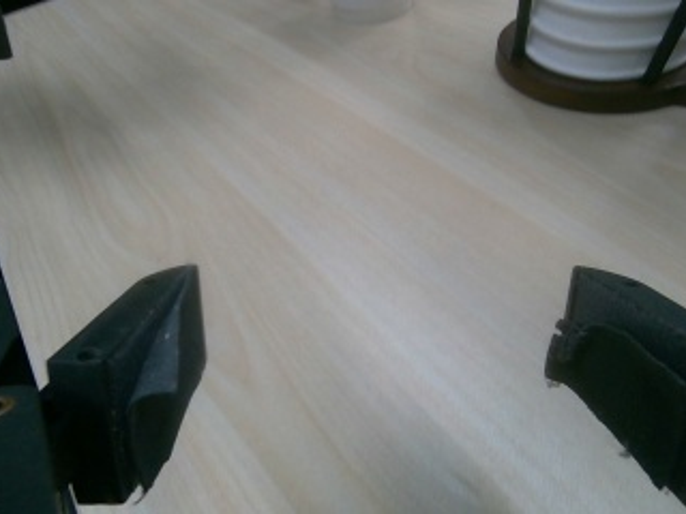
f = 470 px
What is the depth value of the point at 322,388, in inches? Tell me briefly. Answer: The distance between the lens and the point at 322,388 is 6 inches.
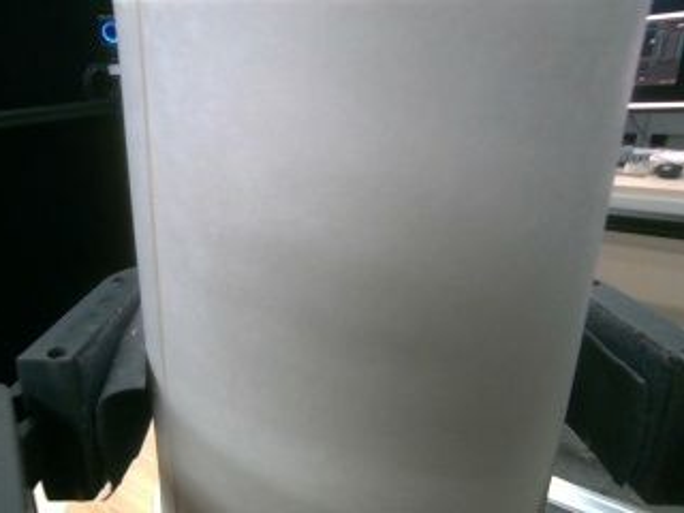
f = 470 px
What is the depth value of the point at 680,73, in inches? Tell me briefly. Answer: The distance between the lens and the point at 680,73 is 66 inches.
